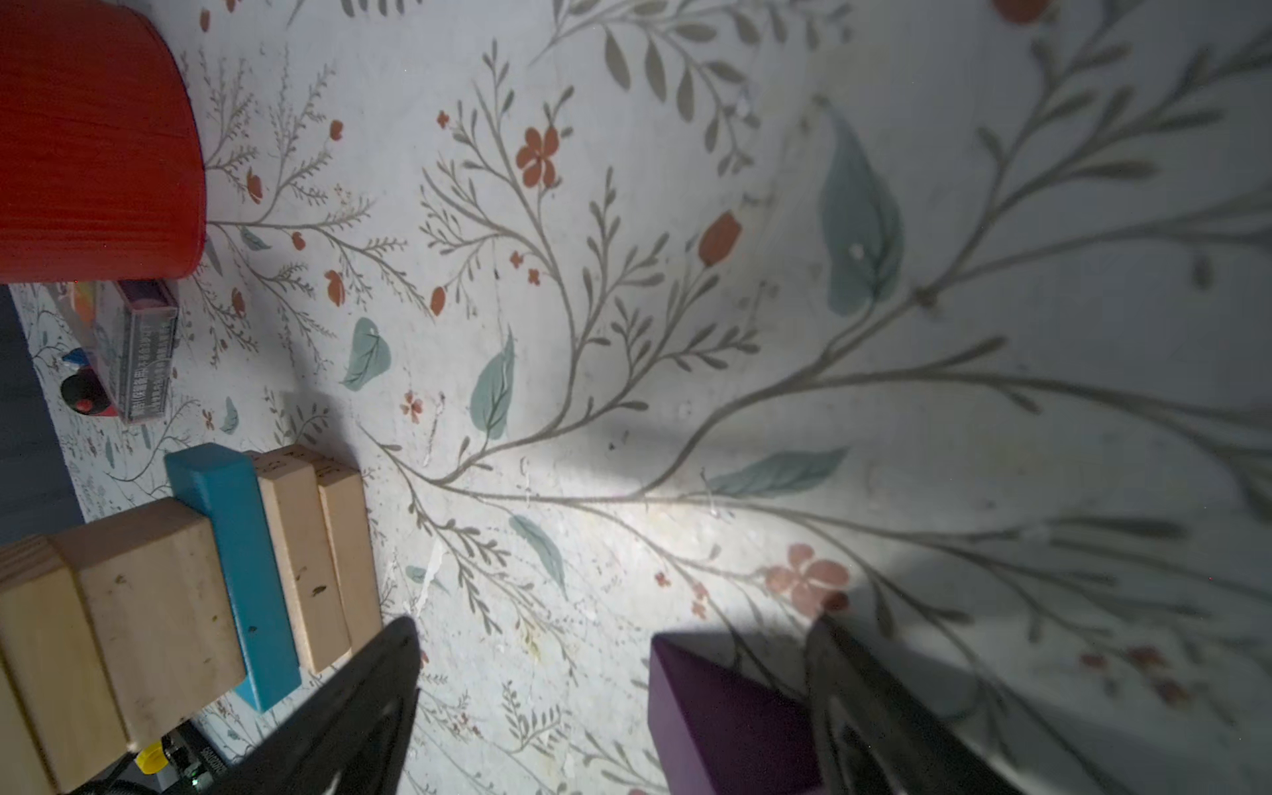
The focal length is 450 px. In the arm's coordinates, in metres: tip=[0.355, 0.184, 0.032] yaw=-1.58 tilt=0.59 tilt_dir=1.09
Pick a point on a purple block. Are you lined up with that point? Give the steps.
Purple block: pixel (723, 716)
Spot straight below the gripper: (654, 581)
Gap right in the image ≈ 0.022 m
Gap up in the image ≈ -0.017 m
Image right, in the arm's axes = (cos(yaw), sin(yaw)) = (cos(-1.58), sin(-1.58)) = (-0.009, -1.000)
Image up, in the arm's axes = (-sin(yaw), cos(yaw)) = (1.000, -0.009)
Move = gap right × image right + gap up × image up = 0.022 × (-0.009, -1.000) + (-0.017) × (1.000, -0.009) = (-0.017, -0.022) m
Goal = tip + move = (0.355, 0.184) + (-0.017, -0.022) = (0.338, 0.162) m
Length of the move = √((-0.017)² + (-0.022)²) = 0.028 m
Lined up (within 0.02 m)? 0.028 ≥ 0.02, so no
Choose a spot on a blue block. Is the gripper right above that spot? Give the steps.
Blue block: pixel (227, 537)
Spot straight below the gripper: (654, 581)
Gap right in the image ≈ -0.135 m
Gap up in the image ≈ -0.006 m, after correcting for the viewing angle (in raw pixels, the point is above the landing spot)
Image right, in the arm's axes = (cos(yaw), sin(yaw)) = (cos(-1.58), sin(-1.58)) = (-0.009, -1.000)
Image up, in the arm's axes = (-sin(yaw), cos(yaw)) = (1.000, -0.009)
Move = gap right × image right + gap up × image up = -0.135 × (-0.009, -1.000) + (-0.006) × (1.000, -0.009) = (-0.005, 0.135) m
Goal = tip + move = (0.355, 0.184) + (-0.005, 0.135) = (0.350, 0.319) m
Length of the move = √((-0.005)² + 0.135²) = 0.135 m
Lined up (within 0.02 m)? 0.135 ≥ 0.02, so no
